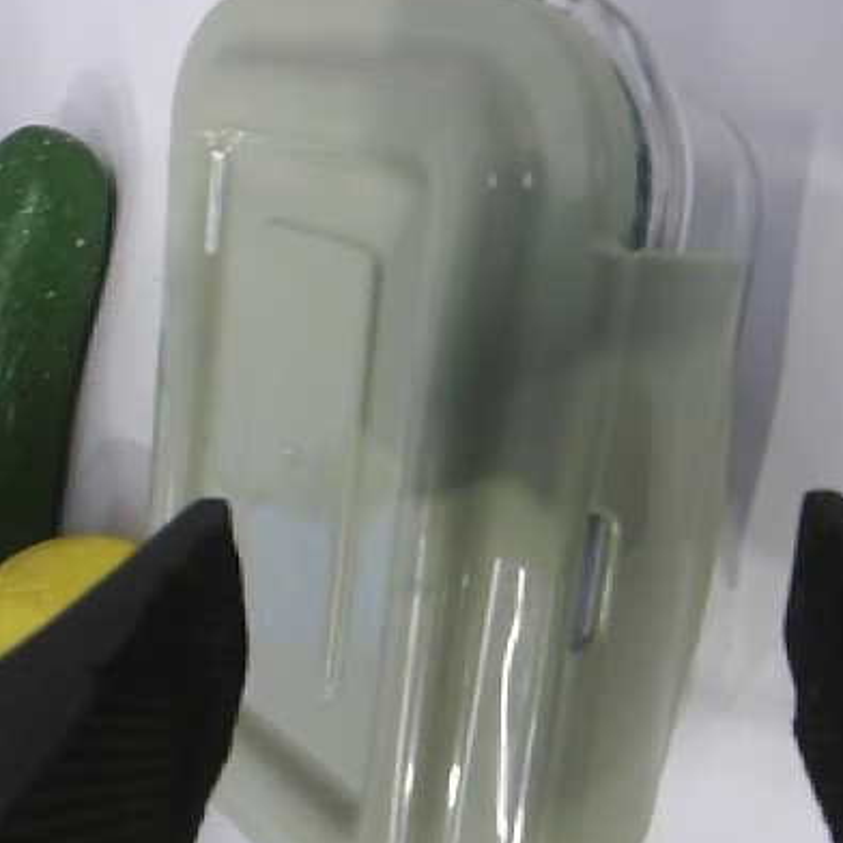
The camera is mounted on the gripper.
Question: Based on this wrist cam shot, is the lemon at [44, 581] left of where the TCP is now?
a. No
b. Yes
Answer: b. Yes

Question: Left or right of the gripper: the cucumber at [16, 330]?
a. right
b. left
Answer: b. left

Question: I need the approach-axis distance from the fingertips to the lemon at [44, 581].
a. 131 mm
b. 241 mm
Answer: a. 131 mm

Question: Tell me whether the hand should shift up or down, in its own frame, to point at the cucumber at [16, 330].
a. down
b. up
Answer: a. down

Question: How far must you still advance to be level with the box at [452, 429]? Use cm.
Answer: 1.4 cm

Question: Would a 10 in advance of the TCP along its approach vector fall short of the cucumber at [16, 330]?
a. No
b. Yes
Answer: a. No

